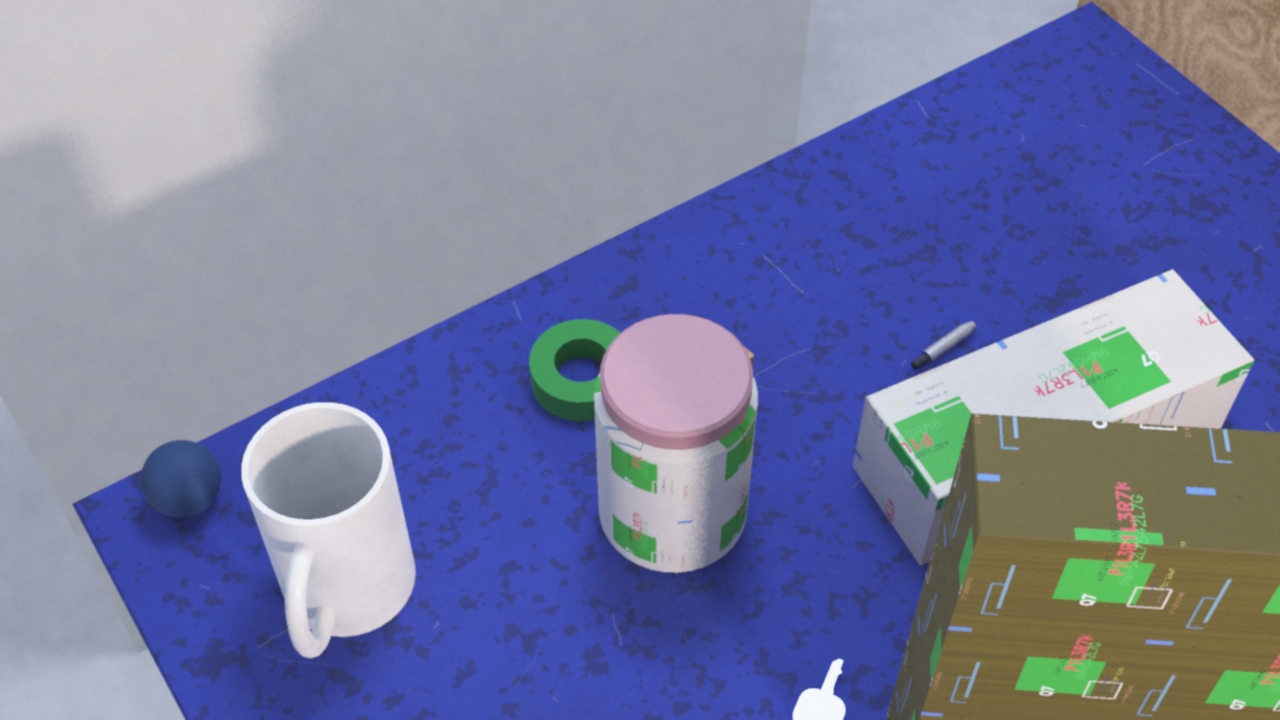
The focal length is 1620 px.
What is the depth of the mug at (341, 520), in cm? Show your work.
Physical size ≈ 6.9 cm
Opposite edges: (265, 544), (400, 502)
Apparent size = √((400 - 265)² + (544 - 502)²) = 141 px
Distance = focal length × physical size / apparent size = 1620 × 6.9 / 141 = 79.3 cm
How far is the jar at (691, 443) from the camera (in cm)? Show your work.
Physical size ≈ 7.9 cm
Opposite edges: (596, 443), (753, 443)
Apparent size = 753 - 596 = 157 px
Distance = focal length × physical size / apparent size = 1620 × 7.9 / 157 = 81.5 cm
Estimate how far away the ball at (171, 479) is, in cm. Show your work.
Physical size ≈ 4.1 cm
Opposite edges: (141, 479), (220, 479)
Apparent size = 220 - 141 = 79 px
Distance = focal length × physical size / apparent size = 1620 × 4.1 / 79 = 84.1 cm
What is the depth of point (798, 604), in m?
0.872
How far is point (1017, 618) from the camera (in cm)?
60.4
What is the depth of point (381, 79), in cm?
128.5
